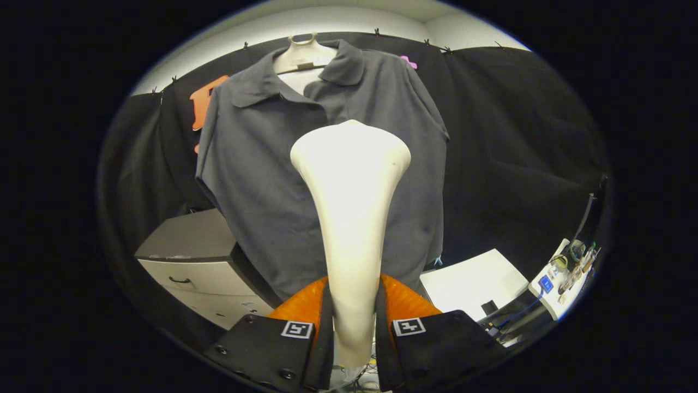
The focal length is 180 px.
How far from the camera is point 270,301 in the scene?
0.37m

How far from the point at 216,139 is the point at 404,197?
368 mm

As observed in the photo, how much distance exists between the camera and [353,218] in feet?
0.36

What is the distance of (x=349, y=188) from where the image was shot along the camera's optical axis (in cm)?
11.3

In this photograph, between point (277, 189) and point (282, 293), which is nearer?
point (277, 189)

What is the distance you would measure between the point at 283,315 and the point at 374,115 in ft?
1.00

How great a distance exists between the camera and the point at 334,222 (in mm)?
112

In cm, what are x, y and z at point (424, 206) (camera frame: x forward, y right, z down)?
(31.0, 13.2, 1.6)

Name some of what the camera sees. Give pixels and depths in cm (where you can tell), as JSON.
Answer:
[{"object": "small square marker", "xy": [297, 329]}, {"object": "dark grey polo shirt", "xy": [262, 164], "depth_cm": 25.9}, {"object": "pale hanger", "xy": [302, 54]}, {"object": "grey drawer cabinet", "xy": [188, 262]}, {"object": "garment steamer", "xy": [351, 218], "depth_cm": 11.0}]

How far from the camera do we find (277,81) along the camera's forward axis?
20.7cm

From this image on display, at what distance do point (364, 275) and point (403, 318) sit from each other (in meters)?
0.04

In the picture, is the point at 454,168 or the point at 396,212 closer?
the point at 396,212

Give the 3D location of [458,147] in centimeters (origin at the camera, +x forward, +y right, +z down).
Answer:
(98.6, 70.5, -39.6)

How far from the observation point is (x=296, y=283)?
347 mm

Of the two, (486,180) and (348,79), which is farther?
(486,180)

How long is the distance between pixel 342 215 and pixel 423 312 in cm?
8.6

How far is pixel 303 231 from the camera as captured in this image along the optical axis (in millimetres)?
313

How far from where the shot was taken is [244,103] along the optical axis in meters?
0.21
